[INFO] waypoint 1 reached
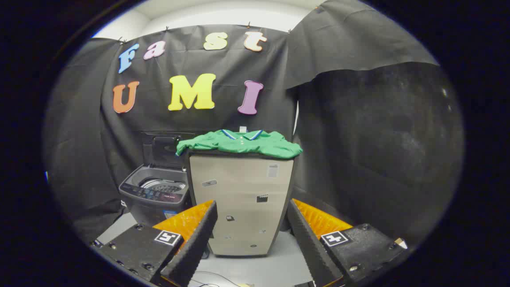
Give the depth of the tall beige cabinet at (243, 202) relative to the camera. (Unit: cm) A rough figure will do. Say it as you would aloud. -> Forty-seven centimetres
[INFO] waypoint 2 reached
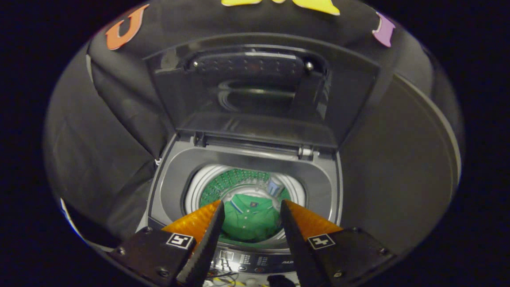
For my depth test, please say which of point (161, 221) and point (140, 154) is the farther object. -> Point (140, 154)
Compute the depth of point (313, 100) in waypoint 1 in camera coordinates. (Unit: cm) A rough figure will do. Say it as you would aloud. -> Eighty centimetres
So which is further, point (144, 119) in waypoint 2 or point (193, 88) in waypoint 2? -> Point (144, 119) in waypoint 2
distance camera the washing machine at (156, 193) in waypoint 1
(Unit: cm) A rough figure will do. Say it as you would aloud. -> Forty-six centimetres
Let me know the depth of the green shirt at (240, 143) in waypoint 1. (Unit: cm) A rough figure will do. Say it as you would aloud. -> Forty-nine centimetres
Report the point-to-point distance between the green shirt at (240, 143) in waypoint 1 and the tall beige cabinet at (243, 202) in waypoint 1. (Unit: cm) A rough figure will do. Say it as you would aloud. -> Twenty-four centimetres
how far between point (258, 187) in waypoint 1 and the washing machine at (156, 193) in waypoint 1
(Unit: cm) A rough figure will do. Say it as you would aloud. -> Forty-three centimetres
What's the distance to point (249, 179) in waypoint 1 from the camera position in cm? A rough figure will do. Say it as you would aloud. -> Forty-six centimetres
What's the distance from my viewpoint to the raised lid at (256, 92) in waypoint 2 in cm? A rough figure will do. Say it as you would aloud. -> Twenty centimetres
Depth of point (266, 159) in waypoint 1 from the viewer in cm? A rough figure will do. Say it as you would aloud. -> Forty-five centimetres
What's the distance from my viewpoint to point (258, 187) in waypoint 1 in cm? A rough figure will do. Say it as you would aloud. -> Forty-seven centimetres
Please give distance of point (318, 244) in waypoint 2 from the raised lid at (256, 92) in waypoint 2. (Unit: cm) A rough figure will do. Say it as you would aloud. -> Twenty-one centimetres
